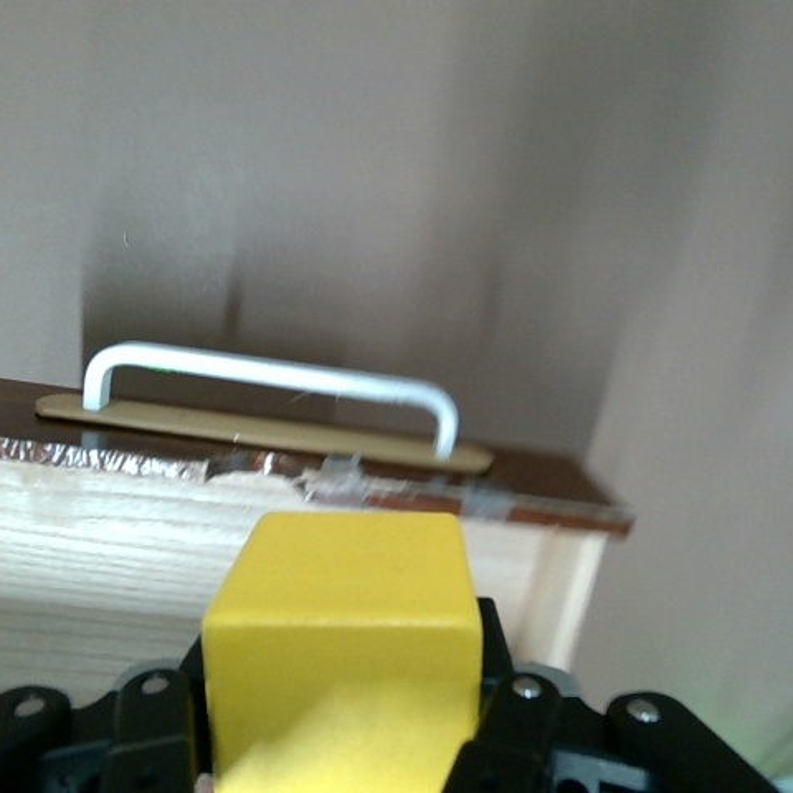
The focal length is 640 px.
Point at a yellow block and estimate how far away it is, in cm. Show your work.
Position in the image: (342, 623)
Endpoints: (204, 652), (479, 652)
Size in pixels = 479 − 204 = 275 px
Actual size ≈ 5.0 cm
Depth = focal length × actual size / size in pixels = 640 × 5.0 / 275 = 11.6 cm
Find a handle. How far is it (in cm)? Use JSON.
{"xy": [369, 387], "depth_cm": 29.0}
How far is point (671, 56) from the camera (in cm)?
39.2
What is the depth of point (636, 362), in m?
0.456
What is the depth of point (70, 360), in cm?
42.9
